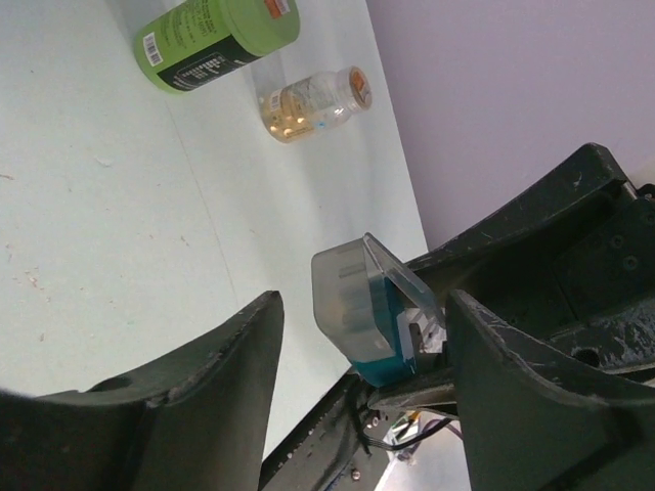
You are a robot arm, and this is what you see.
### What's the distance from my viewpoint to point <324, 46>?
Approximately 539 millimeters.

### I want to know how far the green-topped bottle at pixel <213, 41> is from the camera.
Approximately 281 millimeters.

### How far away does point <412, 467> sit from the point where this was shot?
Approximately 556 millimeters.

### distance camera point <572, 87>
Approximately 619 millimeters.

### checking depth order, point <61, 196> or point <565, 149> nearer the camera?
Point <61, 196>.

